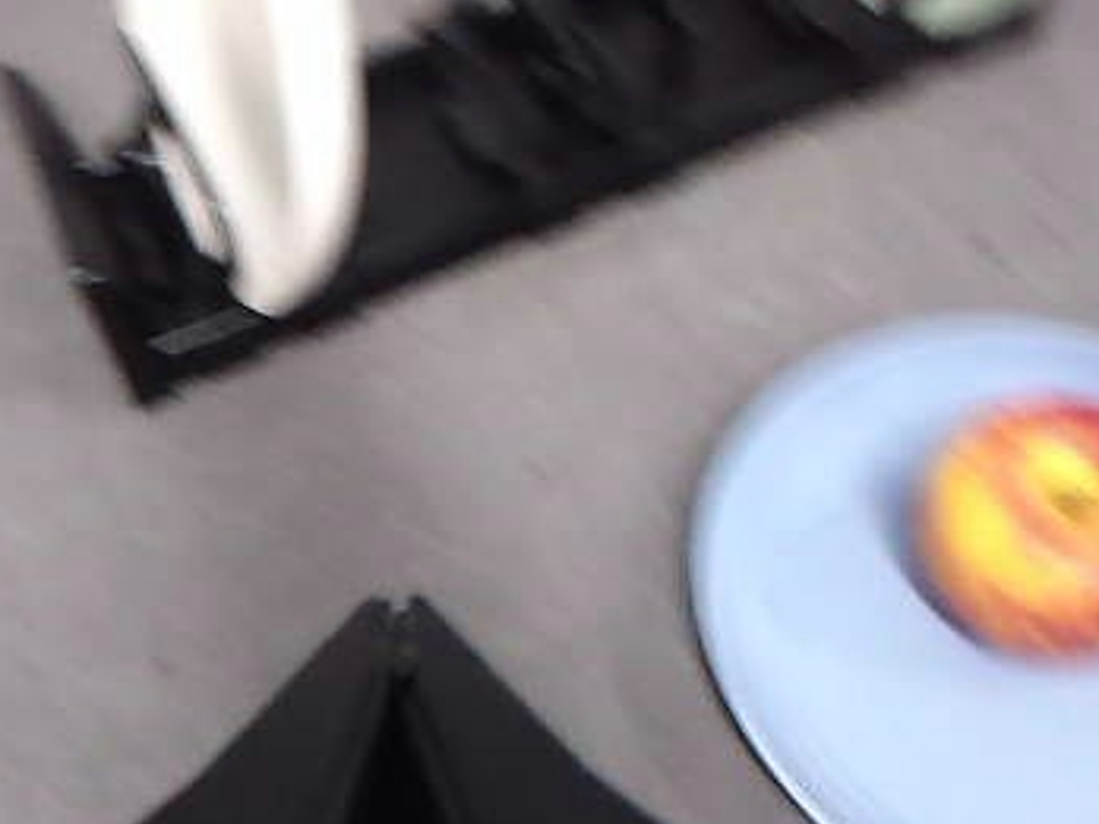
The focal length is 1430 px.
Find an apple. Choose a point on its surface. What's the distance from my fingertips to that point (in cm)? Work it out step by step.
Where the fingertips would meet: pixel (404, 700), depth ≈ 12.3 cm
Apple: pixel (1059, 519), depth ≈ 41.4 cm
Forward = object depth − fingertip depth = 41.4 − 12.3 = 29.1 cm
Right of the fingertips ≈ 19.1 cm
Down from the fingertips ≈ 1.7 cm
Straight-line distance = √(forward² + right² + down²) = √(29.1² + 19.1² + 1.7²) = 34.8 cm
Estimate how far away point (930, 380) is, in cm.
49.1
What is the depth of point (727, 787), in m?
0.431
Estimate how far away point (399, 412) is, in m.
0.525
